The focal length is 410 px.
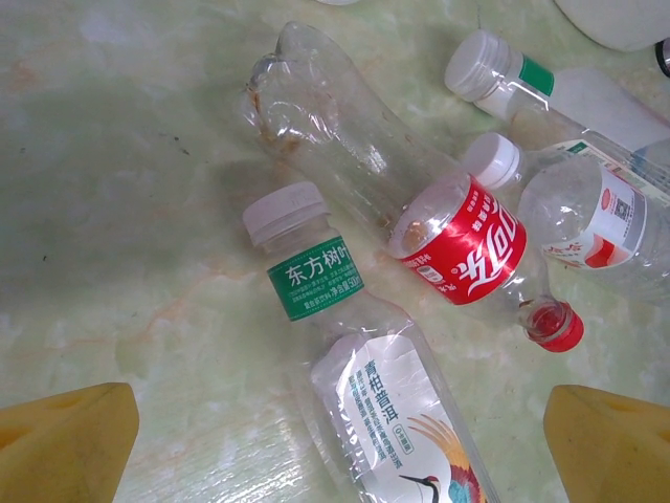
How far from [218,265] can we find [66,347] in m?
0.073

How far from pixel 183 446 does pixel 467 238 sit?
167 millimetres

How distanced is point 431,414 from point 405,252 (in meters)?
0.079

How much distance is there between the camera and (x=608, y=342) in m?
0.336

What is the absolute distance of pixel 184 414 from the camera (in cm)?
19.1

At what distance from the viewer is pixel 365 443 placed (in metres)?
0.174

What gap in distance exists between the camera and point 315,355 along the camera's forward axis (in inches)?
6.83

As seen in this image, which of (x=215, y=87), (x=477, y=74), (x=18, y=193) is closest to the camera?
(x=18, y=193)

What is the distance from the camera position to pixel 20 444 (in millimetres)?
62

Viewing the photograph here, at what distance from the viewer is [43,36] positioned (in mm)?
184

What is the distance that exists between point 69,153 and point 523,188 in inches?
10.40

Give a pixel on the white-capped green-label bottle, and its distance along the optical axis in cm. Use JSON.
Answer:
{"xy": [345, 356], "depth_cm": 17.4}

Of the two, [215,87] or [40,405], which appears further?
[215,87]

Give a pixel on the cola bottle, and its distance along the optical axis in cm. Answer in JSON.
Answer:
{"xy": [471, 246], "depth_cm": 20.5}

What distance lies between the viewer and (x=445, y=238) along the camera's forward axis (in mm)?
203

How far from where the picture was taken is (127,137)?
195 millimetres

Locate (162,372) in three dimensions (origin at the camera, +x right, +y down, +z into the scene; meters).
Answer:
(-0.080, 0.056, 0.189)

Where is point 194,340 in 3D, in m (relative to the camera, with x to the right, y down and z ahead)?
(-0.068, 0.043, 0.197)

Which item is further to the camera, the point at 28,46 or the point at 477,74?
the point at 477,74
